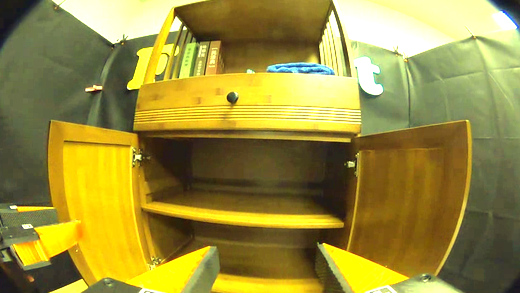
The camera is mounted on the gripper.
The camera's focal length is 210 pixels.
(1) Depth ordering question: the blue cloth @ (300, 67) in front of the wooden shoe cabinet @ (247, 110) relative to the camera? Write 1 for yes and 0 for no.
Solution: 0
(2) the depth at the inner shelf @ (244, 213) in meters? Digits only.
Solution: 0.502
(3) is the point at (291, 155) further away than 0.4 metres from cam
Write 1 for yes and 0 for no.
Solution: 1
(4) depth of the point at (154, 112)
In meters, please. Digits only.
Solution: 0.438
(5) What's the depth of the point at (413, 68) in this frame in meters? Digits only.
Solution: 0.918
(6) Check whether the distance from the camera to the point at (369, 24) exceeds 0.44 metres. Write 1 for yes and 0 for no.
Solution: 1
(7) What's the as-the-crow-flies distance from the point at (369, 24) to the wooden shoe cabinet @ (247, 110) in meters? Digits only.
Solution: 1.376
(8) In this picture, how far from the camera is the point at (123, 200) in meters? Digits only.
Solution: 0.385
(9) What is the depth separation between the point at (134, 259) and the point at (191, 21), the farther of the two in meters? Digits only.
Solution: 0.237
